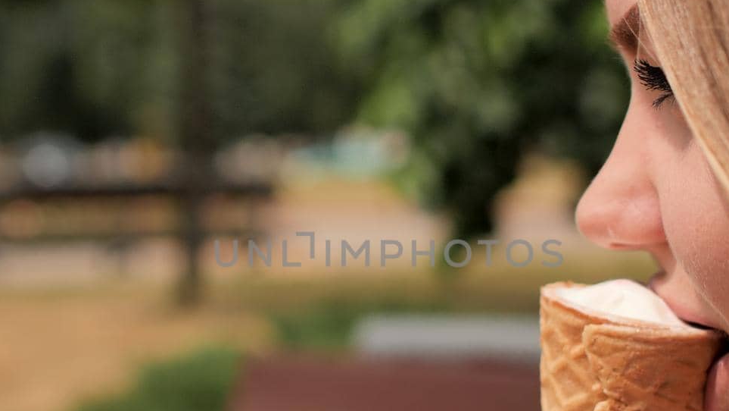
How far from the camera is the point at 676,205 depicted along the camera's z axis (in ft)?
2.47

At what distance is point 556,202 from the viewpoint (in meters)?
2.72

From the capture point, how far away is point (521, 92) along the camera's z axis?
110 inches

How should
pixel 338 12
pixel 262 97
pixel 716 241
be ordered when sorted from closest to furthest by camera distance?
pixel 716 241
pixel 338 12
pixel 262 97

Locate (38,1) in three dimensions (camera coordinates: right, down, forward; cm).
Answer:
(-249, -156, 935)

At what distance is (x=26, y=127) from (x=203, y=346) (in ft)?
117

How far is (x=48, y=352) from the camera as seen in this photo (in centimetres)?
821

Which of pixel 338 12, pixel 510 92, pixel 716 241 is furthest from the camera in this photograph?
pixel 338 12

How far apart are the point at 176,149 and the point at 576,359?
39.0 ft

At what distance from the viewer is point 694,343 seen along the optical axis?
0.81m

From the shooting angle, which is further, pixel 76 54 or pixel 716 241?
pixel 76 54

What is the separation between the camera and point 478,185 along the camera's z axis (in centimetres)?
361

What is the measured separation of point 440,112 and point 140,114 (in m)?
33.5

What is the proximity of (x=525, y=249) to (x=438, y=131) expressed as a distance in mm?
2227

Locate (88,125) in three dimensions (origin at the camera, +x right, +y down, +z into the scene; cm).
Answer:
(-888, -257, 3922)

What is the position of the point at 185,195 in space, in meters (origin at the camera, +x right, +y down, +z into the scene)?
(-1.43, -0.08, 9.64)

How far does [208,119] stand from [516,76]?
7310 mm

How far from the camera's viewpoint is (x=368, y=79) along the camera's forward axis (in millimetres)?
4725

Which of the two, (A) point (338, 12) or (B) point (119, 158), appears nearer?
(A) point (338, 12)

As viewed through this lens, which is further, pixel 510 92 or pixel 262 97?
pixel 262 97

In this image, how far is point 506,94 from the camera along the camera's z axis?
272 centimetres

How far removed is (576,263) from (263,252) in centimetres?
29

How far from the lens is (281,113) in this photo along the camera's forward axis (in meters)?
31.4
